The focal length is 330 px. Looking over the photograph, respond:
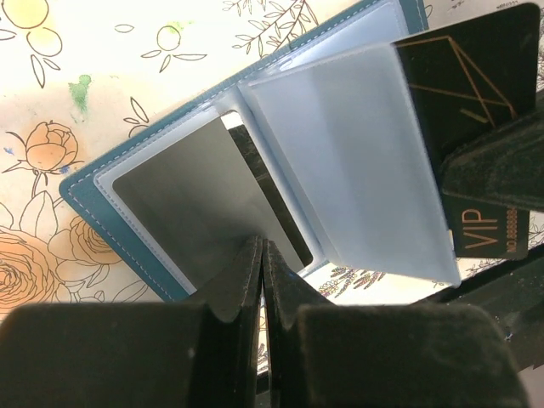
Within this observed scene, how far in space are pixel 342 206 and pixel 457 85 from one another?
6.0 centimetres

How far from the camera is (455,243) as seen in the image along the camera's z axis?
122 millimetres

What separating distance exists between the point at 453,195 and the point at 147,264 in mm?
118

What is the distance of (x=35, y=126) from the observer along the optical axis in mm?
115

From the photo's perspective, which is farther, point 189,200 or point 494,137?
point 189,200

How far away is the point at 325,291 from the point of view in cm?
18.5

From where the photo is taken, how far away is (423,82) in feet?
0.29

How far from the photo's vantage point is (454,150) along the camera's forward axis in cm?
9.7

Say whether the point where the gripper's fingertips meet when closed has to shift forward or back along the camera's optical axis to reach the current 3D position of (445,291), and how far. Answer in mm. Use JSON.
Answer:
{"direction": "forward", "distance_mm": 68}

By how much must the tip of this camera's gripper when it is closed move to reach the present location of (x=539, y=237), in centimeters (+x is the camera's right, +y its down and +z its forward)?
(18.7, 0.3, 7.3)

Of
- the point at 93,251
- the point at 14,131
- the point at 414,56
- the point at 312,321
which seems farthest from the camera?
the point at 93,251

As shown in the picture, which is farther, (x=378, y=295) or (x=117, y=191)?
(x=378, y=295)

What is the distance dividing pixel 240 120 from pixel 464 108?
76mm

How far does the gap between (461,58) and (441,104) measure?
0.01 m

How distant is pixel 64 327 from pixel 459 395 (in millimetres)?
37

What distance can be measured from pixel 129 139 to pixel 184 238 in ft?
0.15

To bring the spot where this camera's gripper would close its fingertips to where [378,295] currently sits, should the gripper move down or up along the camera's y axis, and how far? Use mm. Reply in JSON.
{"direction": "down", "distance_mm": 35}

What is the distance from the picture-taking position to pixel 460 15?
5.76 inches

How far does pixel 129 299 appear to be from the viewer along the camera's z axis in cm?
15.2

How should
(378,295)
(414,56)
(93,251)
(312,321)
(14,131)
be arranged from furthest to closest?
(378,295) > (93,251) > (14,131) > (414,56) > (312,321)

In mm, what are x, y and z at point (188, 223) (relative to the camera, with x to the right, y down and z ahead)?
(-32, 7, 138)

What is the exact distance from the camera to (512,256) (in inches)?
4.54

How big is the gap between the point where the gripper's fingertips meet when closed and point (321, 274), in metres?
0.05

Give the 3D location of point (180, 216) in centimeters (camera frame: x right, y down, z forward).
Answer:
(-3.5, 0.4, 13.6)

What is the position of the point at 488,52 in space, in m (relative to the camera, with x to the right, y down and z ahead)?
(0.053, -0.037, 0.078)

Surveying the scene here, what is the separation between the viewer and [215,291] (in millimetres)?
86

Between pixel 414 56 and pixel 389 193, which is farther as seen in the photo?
pixel 389 193
